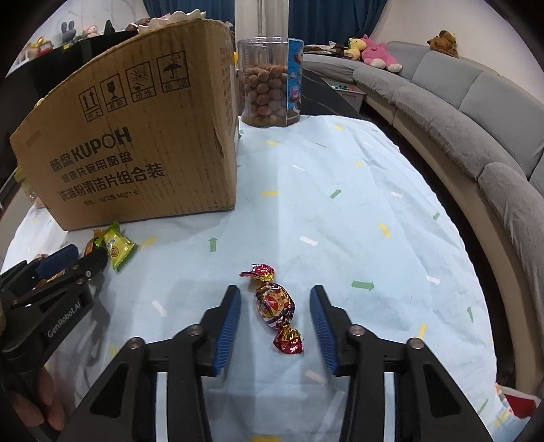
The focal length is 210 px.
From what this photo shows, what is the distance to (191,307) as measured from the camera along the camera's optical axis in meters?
0.12

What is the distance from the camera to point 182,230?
0.17 meters

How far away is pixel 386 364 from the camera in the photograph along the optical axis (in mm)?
62

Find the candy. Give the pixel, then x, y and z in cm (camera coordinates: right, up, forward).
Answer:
(276, 306), at (0.1, -3.9, 10.9)

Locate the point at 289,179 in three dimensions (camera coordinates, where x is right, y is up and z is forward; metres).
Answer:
(0.014, 0.054, 0.203)

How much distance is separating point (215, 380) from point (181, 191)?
0.443 feet

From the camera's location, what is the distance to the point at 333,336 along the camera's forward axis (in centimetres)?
7.7

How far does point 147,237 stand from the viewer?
16.0 cm

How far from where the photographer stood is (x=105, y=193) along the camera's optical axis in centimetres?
13.6

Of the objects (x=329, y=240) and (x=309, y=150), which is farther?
(x=309, y=150)

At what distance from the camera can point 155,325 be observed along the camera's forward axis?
11.5cm

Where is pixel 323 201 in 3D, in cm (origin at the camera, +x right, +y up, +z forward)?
(4.3, 2.9, 18.3)

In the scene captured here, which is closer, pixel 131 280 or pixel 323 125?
pixel 131 280

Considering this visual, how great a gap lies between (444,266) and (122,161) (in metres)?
0.27

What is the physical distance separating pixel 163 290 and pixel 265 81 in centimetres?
27.7

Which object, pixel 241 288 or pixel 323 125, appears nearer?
pixel 241 288

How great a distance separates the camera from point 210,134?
0.12 meters

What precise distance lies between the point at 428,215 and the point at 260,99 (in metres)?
0.26

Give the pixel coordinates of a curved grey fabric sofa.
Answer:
(469,101)
